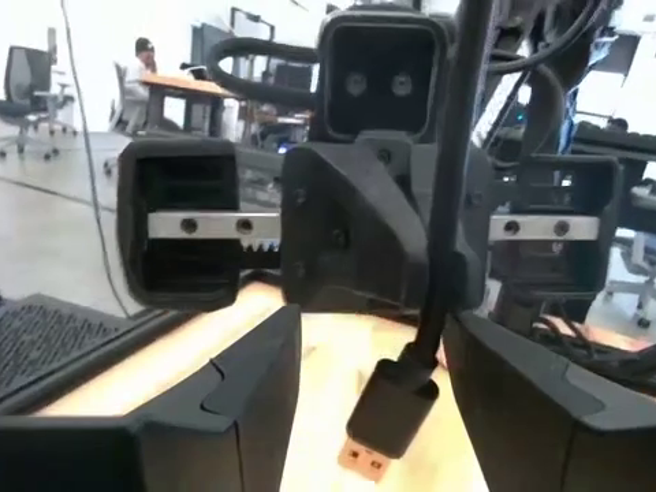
Input: What's the camera's distance to the surface at (x=174, y=275) (inches)? Answer in a sentence.
Output: Looking through the camera, the surface at (x=174, y=275) is about 6.9 inches away.
Input: distance the surface at (x=224, y=328) and the surface at (x=174, y=275)
Report lengths in inches. Answer in a sentence.
Output: The estimated distance from the surface at (x=174, y=275) to the surface at (x=224, y=328) is 13.6 inches.
Input: Estimate how far from the lens the surface at (x=26, y=144) is. Report lengths in inches. Answer in a sentence.
Output: Measured from the camera, the surface at (x=26, y=144) is 180.3 inches away.
Input: What's the distance to the surface at (x=152, y=171) from the camera position (inches)? Answer in a sentence.
Output: The z-distance from the camera to the surface at (x=152, y=171) is 6.5 inches.
